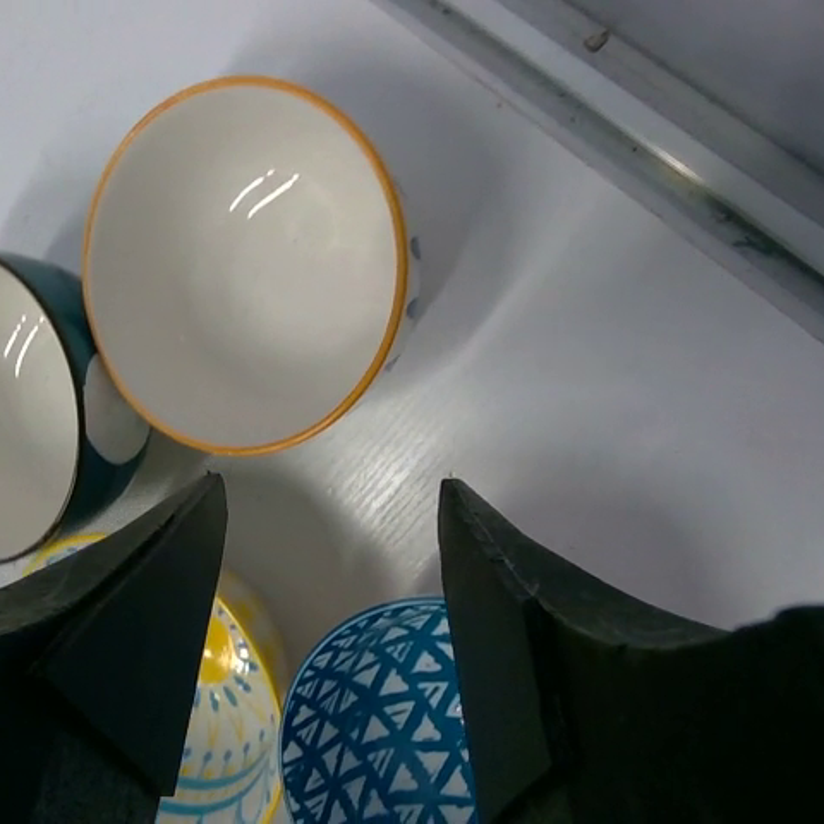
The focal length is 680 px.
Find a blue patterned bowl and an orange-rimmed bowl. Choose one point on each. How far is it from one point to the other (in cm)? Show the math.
Blue patterned bowl: pixel (375, 747), depth ~ 23.4 cm
Orange-rimmed bowl: pixel (253, 253), depth ~ 24.8 cm
Offset across the image ~ 18.0 cm
Depth offset = 24.8 - 23.4 = 1.4 cm
Straight-line distance = sqrt(offset across the image**2 + depth offset**2) = sqrt(18.0**2 + 1.4**2) = 18.1 cm
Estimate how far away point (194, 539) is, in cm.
12.1
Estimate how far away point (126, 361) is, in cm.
22.7
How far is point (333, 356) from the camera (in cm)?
23.9
